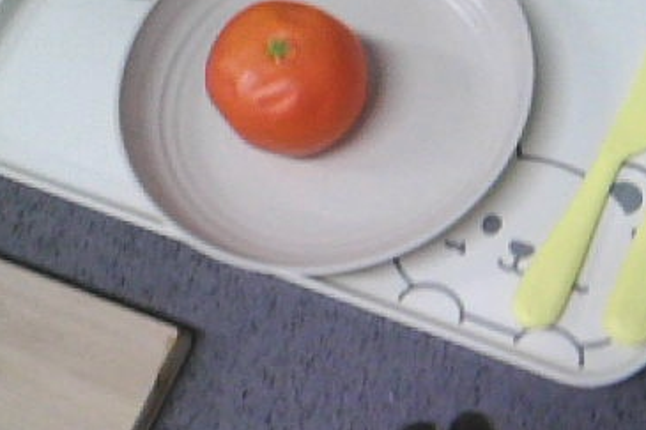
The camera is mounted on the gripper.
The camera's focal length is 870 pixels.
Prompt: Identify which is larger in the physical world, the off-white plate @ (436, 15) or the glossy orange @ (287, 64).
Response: off-white plate

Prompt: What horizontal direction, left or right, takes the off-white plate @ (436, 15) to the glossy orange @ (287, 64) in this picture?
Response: left

